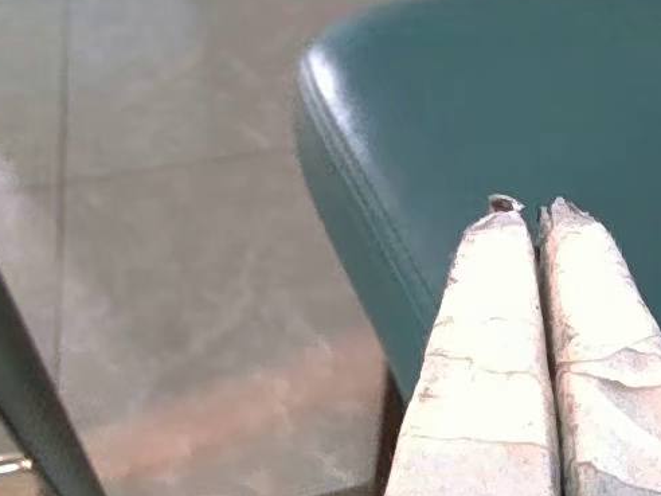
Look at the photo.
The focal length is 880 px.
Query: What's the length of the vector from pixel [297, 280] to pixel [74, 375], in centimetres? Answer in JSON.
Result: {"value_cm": 28.4}
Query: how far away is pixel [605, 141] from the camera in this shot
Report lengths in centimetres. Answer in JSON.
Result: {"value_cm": 30.1}
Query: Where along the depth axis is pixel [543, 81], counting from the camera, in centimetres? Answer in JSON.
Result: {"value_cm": 33.3}
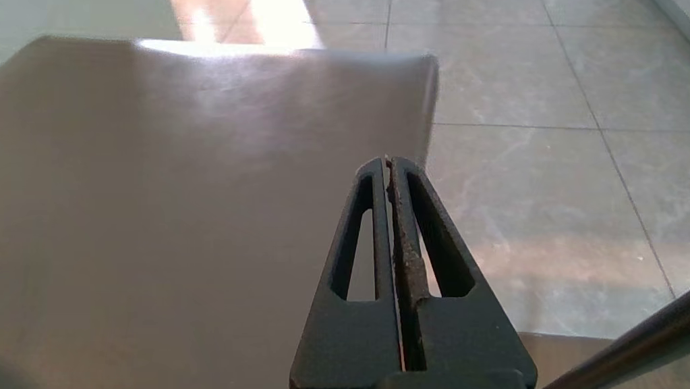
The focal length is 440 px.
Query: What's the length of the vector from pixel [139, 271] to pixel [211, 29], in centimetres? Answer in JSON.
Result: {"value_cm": 166.7}
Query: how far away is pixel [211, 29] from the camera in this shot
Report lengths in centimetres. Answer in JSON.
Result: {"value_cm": 168.9}
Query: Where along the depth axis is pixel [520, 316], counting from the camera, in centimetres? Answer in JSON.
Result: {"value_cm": 80.1}
